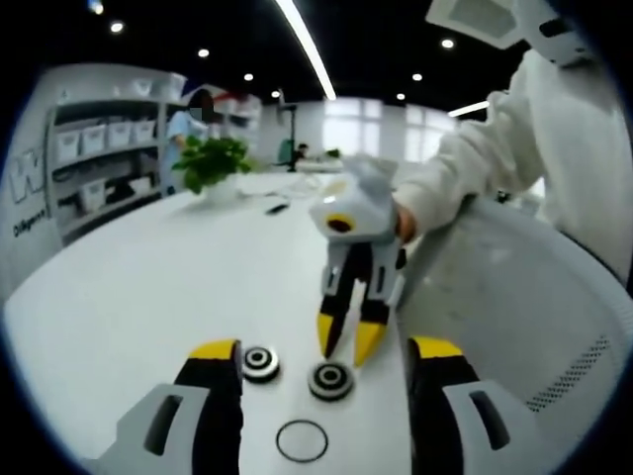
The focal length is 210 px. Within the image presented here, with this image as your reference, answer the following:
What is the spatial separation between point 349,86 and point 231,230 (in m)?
5.04

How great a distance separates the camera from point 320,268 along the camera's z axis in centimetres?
38.3

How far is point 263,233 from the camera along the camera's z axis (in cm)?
53.0

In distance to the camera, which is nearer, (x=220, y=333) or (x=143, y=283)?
(x=220, y=333)

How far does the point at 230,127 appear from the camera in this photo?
10.529ft

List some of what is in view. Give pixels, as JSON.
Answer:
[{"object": "ring", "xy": [302, 440]}]

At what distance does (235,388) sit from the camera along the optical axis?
0.238ft

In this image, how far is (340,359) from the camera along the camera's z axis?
0.677 feet

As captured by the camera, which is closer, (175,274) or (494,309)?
(494,309)

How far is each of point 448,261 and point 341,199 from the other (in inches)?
7.65

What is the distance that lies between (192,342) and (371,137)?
521.8cm

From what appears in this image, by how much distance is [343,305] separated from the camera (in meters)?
0.22

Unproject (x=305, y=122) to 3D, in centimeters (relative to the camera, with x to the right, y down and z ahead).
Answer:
(-39.3, -301.6, 458.8)

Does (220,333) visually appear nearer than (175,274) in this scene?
Yes

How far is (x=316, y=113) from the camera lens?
4489 mm

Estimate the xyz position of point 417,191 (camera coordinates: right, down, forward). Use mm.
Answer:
(125, -68, 245)

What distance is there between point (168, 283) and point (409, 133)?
5.42m

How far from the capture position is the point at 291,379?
180mm
